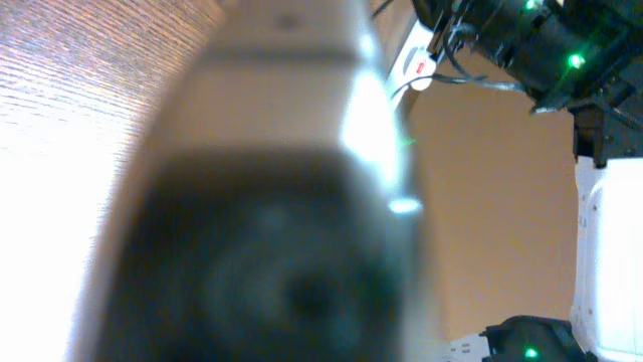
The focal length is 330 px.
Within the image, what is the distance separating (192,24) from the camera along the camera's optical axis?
164 millimetres

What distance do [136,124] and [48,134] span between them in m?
0.038

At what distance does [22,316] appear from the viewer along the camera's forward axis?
15.8 centimetres

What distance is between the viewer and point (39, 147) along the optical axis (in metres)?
0.129

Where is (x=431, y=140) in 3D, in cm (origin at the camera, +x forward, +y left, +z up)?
(85.8, -28.7, 10.8)

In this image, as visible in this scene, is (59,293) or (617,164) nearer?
(59,293)

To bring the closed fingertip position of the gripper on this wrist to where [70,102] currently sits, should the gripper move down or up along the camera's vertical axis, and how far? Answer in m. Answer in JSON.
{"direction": "up", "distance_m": 0.066}

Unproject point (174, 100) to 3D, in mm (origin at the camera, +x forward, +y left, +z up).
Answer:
(177, 81, 44)

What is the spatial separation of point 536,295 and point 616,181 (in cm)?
55.5

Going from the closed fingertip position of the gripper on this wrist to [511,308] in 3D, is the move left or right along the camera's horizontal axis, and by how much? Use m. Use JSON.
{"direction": "right", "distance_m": 0.423}

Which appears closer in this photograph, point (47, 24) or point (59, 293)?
point (47, 24)

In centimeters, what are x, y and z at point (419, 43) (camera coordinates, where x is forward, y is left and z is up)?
(54.3, -16.2, 23.0)

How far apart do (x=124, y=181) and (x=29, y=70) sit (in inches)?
2.74

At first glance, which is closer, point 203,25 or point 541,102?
point 203,25

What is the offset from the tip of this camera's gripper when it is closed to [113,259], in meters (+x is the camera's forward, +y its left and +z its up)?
(0.087, 0.117, -0.010)

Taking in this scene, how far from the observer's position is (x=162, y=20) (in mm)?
150

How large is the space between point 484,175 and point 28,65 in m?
0.861

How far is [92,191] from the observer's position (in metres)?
0.159

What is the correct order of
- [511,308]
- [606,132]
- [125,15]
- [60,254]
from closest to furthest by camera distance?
[125,15] < [60,254] < [606,132] < [511,308]

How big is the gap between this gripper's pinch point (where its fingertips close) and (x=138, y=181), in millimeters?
135

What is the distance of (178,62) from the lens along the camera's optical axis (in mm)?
168

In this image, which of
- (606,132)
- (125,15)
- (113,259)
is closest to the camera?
(125,15)

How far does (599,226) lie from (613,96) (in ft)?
0.347

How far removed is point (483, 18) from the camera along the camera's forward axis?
0.287 m

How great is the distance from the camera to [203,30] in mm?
172

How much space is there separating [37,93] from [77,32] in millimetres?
27

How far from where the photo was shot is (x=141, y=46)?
0.146 metres
